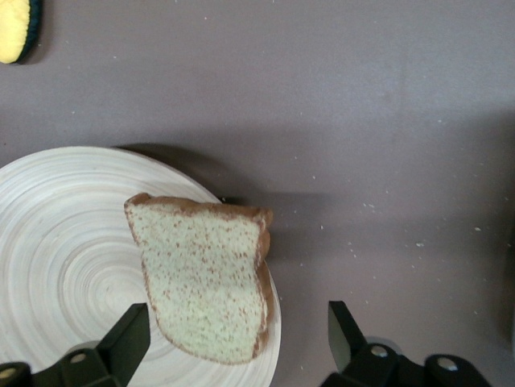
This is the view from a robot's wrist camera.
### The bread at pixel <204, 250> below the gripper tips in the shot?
no

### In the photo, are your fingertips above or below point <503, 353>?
above

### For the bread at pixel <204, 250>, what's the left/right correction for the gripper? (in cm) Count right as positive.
-2.8

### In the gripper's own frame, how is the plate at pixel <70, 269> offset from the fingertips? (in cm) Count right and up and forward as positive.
[-16.8, -2.7, 13.0]

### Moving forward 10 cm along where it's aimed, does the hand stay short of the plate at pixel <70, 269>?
yes

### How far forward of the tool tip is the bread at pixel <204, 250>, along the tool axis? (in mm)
63

